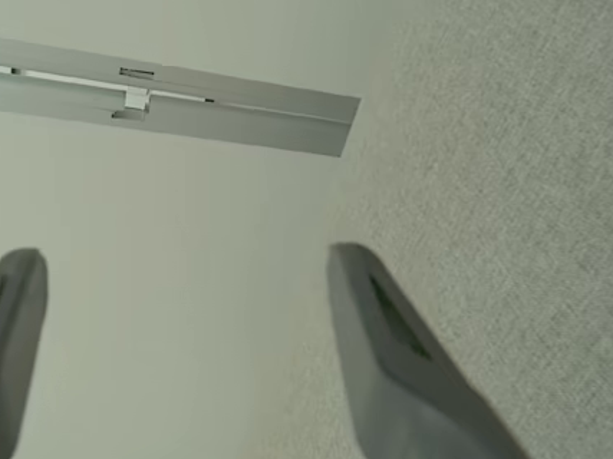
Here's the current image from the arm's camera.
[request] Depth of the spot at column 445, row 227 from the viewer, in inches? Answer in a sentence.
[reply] The camera is 11.9 inches from the spot at column 445, row 227.
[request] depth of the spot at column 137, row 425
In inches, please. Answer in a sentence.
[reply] The depth is 40.1 inches.
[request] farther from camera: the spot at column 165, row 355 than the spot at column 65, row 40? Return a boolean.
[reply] True
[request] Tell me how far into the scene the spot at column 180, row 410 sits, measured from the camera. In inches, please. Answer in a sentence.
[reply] It's roughly 39.9 inches from the lens.
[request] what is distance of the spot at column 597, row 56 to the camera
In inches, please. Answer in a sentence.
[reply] It's roughly 9.1 inches from the lens.
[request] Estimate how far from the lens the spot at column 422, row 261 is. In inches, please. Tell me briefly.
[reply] 12.5 inches, roughly.
